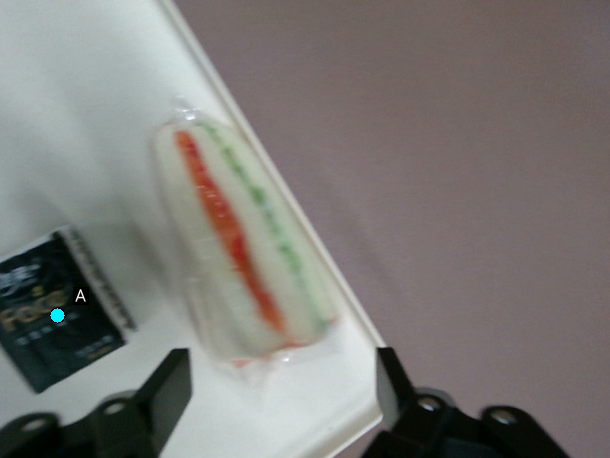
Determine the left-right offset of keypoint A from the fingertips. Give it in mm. Roughly 124 millimeters left.
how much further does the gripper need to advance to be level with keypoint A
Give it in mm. Approx. 38 millimeters.
